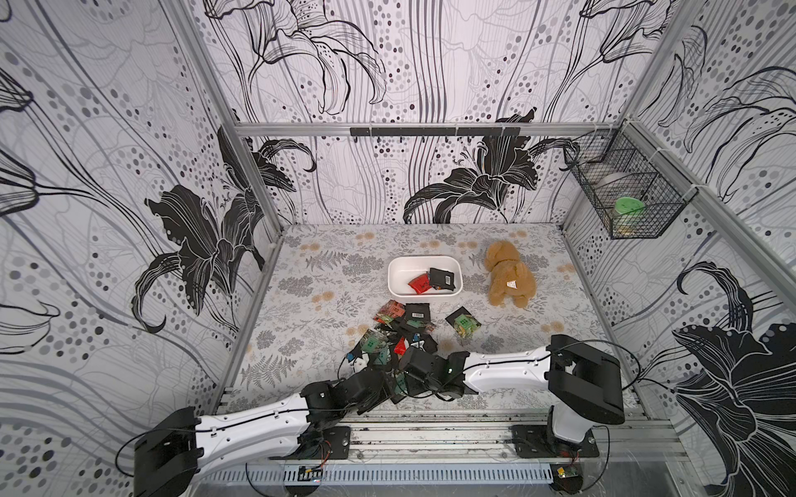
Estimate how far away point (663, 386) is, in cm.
79.9
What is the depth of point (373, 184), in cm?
112.8
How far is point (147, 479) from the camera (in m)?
0.437
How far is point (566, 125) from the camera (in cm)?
94.9
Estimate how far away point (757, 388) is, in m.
0.591
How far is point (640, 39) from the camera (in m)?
0.783
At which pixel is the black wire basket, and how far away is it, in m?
(636, 193), 0.913 m
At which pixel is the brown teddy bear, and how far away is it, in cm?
(508, 276), 91.9 cm
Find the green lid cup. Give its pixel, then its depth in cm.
(627, 214), 72.9 cm
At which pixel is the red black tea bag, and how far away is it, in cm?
(391, 310), 96.8 cm
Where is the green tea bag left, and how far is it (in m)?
(374, 342), 0.917 m
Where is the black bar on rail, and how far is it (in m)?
(494, 132), 0.932 m
